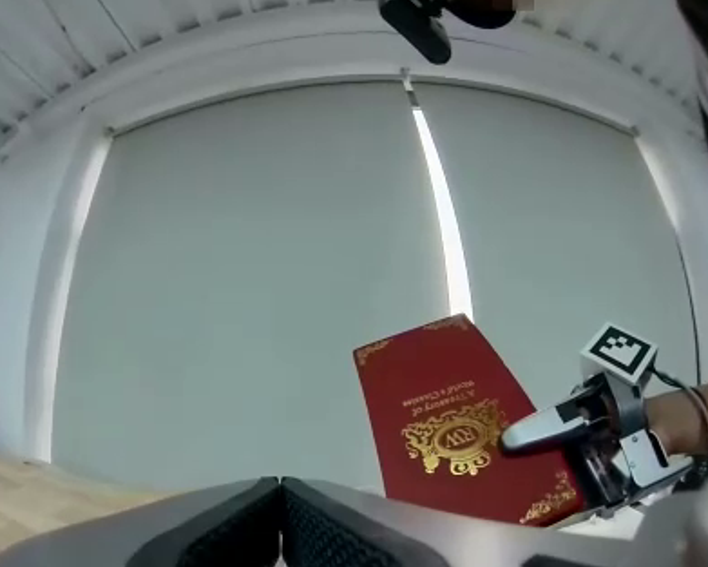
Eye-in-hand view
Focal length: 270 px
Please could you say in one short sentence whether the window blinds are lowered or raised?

The blinds are lowered.

Q: distance between the spot at pixel (172,377) and the book at pixel (455,419)? [cm] A rough figure will do. Number only.

99

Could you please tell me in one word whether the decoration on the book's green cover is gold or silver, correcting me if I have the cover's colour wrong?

Red

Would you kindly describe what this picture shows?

A mechanical gripper worn at a person's wrist holds up a hardcover with ornate decoration in front of large pale window blinds, seen through a wide-angle camera.

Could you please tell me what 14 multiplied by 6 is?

It is 84.

